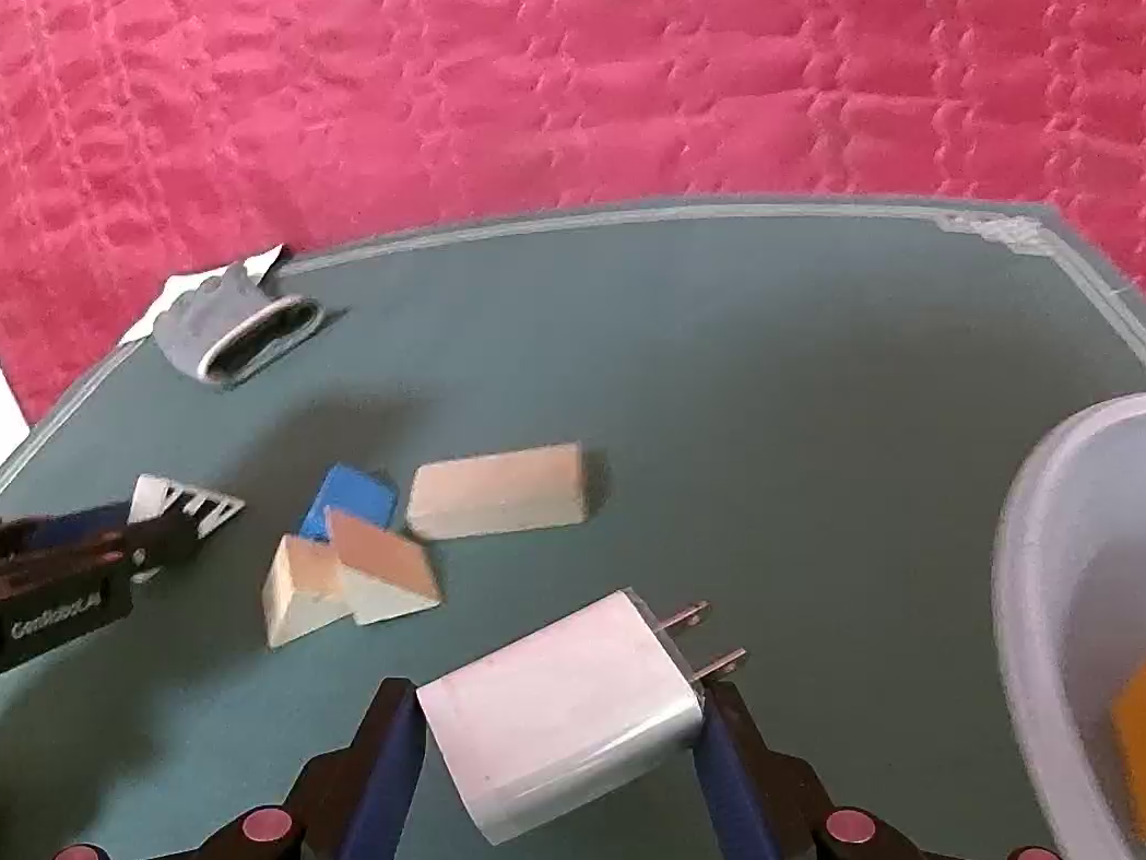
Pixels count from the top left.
Which object, the white adapter or the red quilted bedspread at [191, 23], has more distance to the camera?
the red quilted bedspread
If you measured the white adapter with a tape, what would you get along its longest side?
approximately 0.043 m
